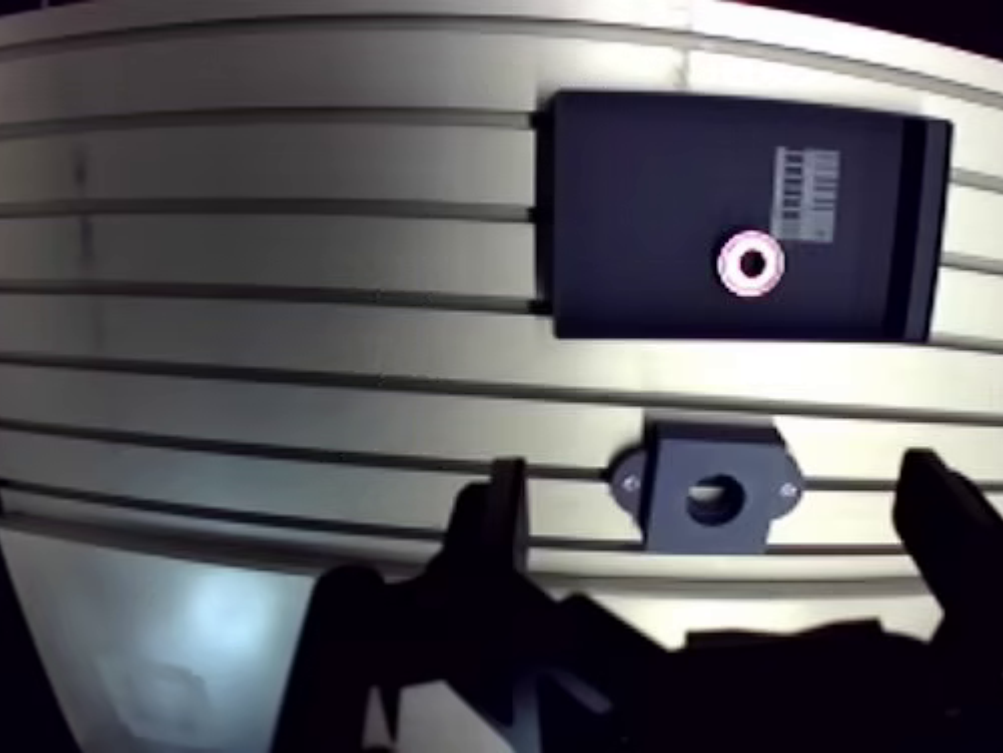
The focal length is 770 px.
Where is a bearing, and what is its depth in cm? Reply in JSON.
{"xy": [751, 263], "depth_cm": 40.2}
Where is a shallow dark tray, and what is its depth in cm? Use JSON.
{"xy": [637, 219], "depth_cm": 39.4}
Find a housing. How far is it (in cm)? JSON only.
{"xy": [711, 491], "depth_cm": 46.1}
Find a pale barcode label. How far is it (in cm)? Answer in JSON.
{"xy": [807, 197], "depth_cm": 39.1}
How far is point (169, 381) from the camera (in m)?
0.423
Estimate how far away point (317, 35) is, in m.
0.356
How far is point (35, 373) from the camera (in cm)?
41.6
